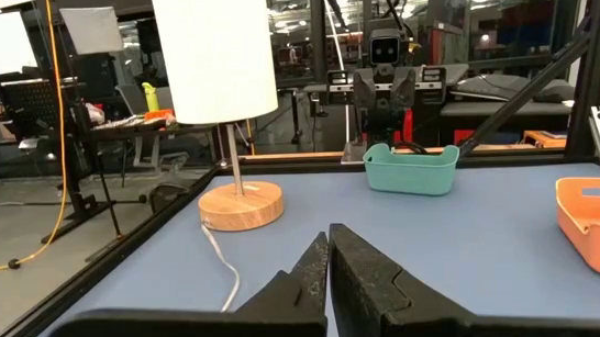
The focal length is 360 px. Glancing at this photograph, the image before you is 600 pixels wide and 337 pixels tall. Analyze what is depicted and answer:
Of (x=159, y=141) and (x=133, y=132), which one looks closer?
(x=133, y=132)

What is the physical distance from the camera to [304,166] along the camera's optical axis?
794mm

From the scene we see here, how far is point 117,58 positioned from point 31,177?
2218 mm

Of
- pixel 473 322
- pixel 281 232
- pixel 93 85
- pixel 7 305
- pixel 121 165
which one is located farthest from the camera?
pixel 121 165

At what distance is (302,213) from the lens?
0.582 metres

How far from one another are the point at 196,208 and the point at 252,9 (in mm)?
353

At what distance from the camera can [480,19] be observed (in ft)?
11.775

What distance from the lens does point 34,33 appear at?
11.885ft

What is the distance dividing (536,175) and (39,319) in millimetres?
777

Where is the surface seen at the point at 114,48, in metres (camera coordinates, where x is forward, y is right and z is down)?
(3.490, -1.842, -1.188)

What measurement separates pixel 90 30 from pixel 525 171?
3.877m

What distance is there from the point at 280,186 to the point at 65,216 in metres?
3.135

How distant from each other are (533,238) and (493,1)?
3870 millimetres

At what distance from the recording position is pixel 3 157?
4308 millimetres

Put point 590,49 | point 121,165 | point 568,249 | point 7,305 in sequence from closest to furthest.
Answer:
point 568,249 < point 590,49 < point 7,305 < point 121,165

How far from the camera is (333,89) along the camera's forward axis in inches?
45.19

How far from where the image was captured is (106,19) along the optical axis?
3.425 m

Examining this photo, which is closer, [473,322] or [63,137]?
[473,322]

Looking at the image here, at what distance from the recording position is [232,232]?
0.540 metres

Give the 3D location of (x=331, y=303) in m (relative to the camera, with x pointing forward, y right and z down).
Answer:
(0.353, 0.031, 0.136)

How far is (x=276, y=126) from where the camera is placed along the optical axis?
3.725 meters

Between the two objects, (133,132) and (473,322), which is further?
(133,132)

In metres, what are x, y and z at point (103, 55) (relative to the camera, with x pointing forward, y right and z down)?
(3.478, -1.949, -1.121)
